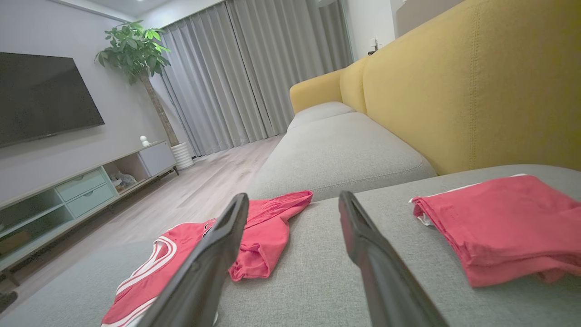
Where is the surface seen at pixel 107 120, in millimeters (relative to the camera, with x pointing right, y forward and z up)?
(-2093, 2504, 710)

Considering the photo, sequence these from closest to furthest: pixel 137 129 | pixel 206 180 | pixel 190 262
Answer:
1. pixel 190 262
2. pixel 206 180
3. pixel 137 129

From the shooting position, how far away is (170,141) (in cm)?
315.0

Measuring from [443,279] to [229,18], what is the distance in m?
3.931

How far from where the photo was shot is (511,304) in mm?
175

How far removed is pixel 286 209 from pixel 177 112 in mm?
3973

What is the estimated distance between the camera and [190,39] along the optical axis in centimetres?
328.8

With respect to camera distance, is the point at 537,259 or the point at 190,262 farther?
the point at 537,259

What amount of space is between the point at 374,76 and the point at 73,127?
2653 mm

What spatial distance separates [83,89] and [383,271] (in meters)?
3.189

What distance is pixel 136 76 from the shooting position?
2960 millimetres

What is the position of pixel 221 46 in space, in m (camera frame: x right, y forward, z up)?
(-1.023, 3.279, 2.014)

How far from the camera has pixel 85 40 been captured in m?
2.384

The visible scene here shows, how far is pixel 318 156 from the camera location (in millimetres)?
740

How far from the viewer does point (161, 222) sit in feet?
5.304

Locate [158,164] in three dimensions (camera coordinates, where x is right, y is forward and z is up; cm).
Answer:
(-156.4, 263.3, 21.2)

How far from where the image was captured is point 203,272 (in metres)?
0.069

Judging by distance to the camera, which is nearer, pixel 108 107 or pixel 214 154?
pixel 108 107

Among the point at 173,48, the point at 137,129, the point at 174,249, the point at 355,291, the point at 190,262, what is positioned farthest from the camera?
the point at 173,48

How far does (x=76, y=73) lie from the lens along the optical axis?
7.111 ft

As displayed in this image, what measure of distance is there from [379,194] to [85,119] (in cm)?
292.0

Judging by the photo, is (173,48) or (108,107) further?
(173,48)

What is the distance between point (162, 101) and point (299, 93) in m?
2.220
